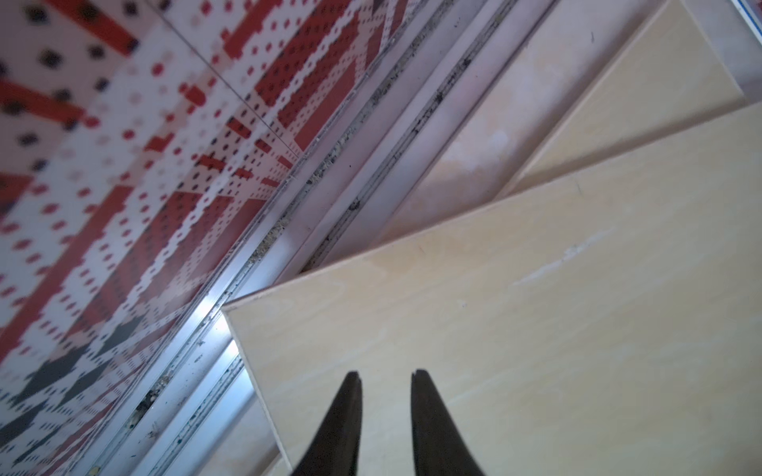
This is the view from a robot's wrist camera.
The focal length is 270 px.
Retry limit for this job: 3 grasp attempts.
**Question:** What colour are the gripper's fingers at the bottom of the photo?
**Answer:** The gripper's fingers are black.

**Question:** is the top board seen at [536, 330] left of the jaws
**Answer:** no

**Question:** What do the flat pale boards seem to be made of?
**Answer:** Light wood, possibly plywood

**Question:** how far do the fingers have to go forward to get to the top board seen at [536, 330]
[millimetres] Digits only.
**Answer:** 83

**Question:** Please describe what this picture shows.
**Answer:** A gripper with two dark fingers is above overlapping flat, pale boards, beside a grooved, light-coloured surface and a red and white panel covered in rows of dots.

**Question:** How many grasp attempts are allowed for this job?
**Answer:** 3 grasp attempts

